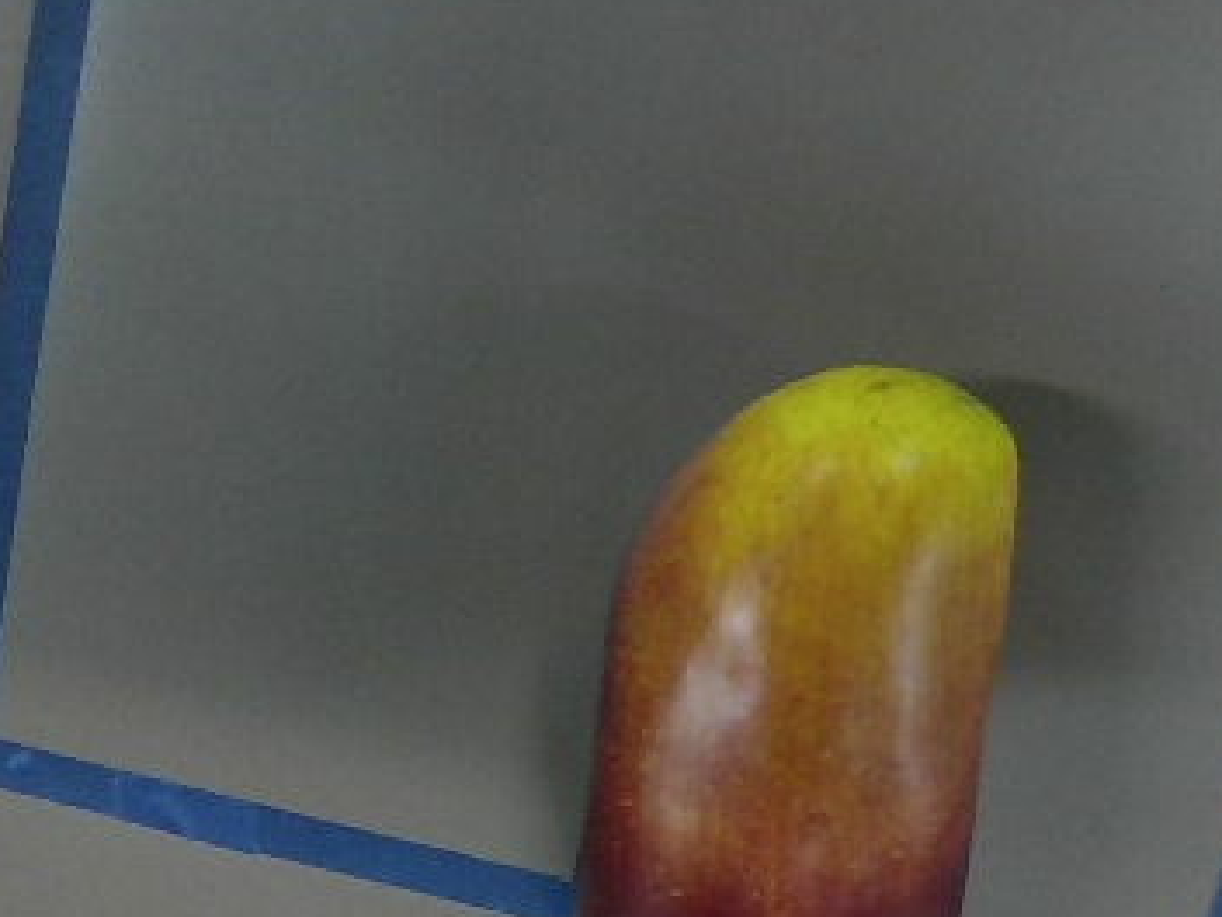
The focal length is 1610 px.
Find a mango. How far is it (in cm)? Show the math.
Pixel: (814, 592)
Endpoints: (601, 697), (982, 754)
Size in pixels = sqrt((982 - 601)**2 + (754 - 697)**2) = 385 px
True size ~ 5.9 cm
Distance from the camera = focal length * true size / size in pixels = 1610 * 5.9 / 385 = 24.7 cm
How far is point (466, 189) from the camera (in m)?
0.267
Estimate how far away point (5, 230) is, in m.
0.274
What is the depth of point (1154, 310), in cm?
26.3
